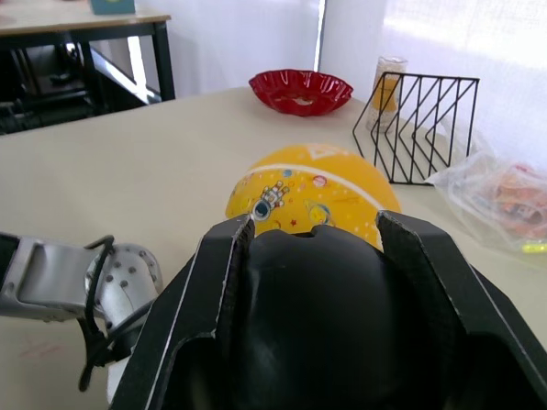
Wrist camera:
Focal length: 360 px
Between pixel x=305, y=342 and pixel x=437, y=182, the greater distance from the camera belongs to pixel x=437, y=182.
Along the camera's viewing axis, pixel x=385, y=301 is 3 inches out.
Between pixel x=390, y=293 and pixel x=502, y=184, the greater distance from the camera belongs to pixel x=502, y=184.
From the viewpoint of this photo, pixel x=102, y=334 is 12 inches away.
Between pixel x=385, y=301 and pixel x=102, y=334, the distance is 11 inches.
The vector from pixel x=256, y=357 to pixel x=502, y=184 has a length of 23 inches.
